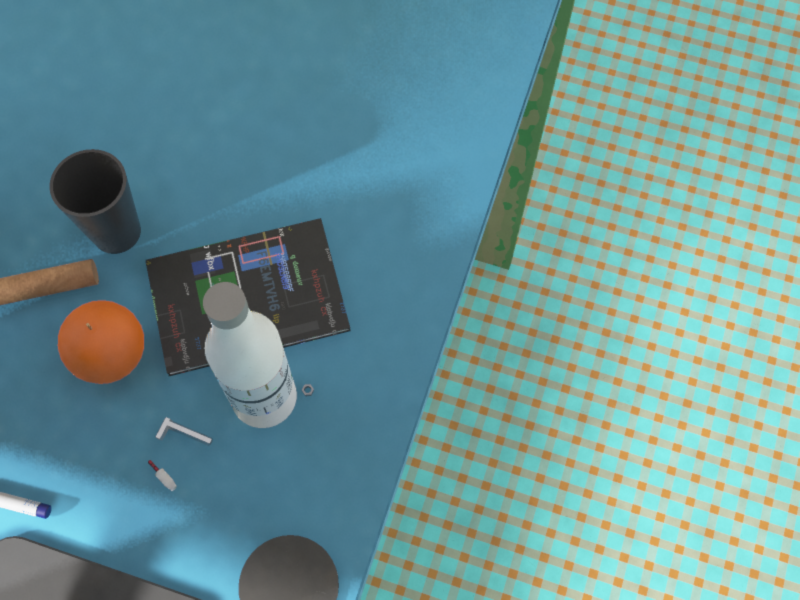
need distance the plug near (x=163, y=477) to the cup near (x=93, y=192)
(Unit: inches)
approximately 11.0 in
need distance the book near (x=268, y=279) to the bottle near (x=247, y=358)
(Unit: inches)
approximately 8.0 in
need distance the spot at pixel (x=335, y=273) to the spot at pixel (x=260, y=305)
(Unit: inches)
approximately 3.0 in
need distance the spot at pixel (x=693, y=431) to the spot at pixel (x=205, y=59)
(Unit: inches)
approximately 44.6 in
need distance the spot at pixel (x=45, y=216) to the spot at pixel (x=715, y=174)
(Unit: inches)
approximately 54.8 in
